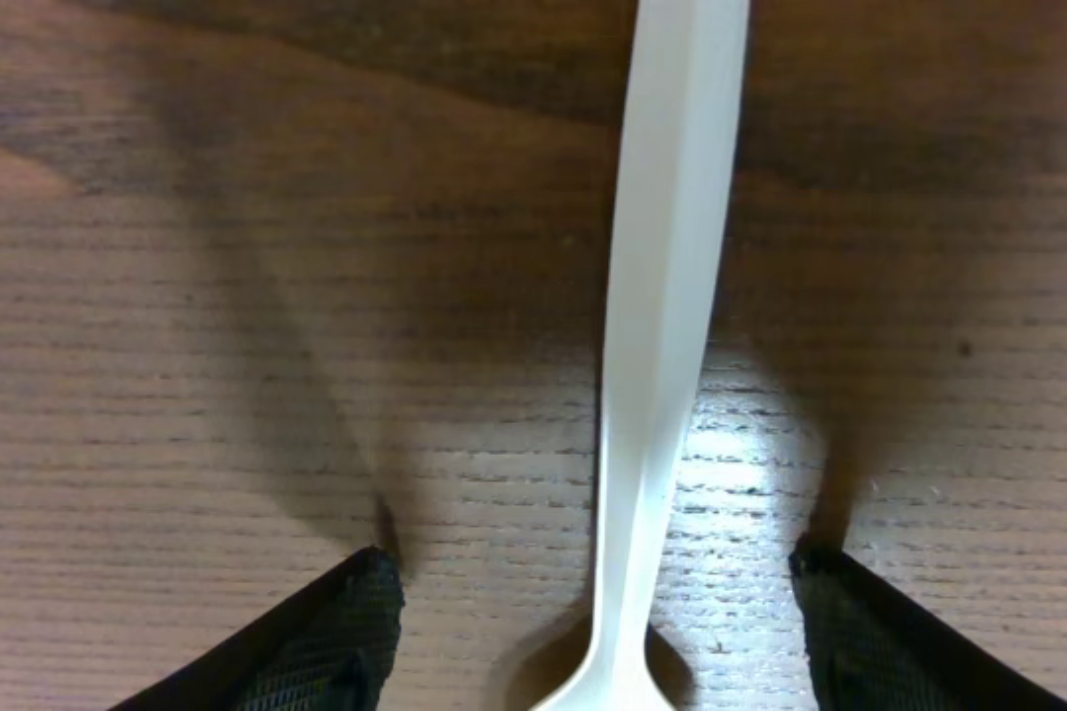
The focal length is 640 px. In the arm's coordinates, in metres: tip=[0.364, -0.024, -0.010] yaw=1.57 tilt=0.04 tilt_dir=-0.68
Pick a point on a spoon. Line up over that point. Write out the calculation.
Spoon: pixel (664, 56)
Going straight down, the gripper lands at: (586, 581)
Error right in the image ≈ 0.007 m
Error up in the image ≈ 0.071 m
Image right, in the arm's axes = (cos(yaw), sin(yaw)) = (cos(1.57), sin(1.57)) = (0.001, 1.000)
Image up, in the arm's axes = (-sin(yaw), cos(yaw)) = (-1.000, 0.001)
Move = error right × image right + error up × image up = 0.007 × (0.001, 1.000) + 0.071 × (-1.000, 0.001) = (-0.071, 0.007) m
New position = tip + move = (0.364, -0.024) + (-0.071, 0.007) = (0.293, -0.017) m
Distance to move = √((-0.071)² + 0.007²) = 0.071 m
Lined up before moving (within 0.02 m)? 0.071 ≥ 0.02, so no
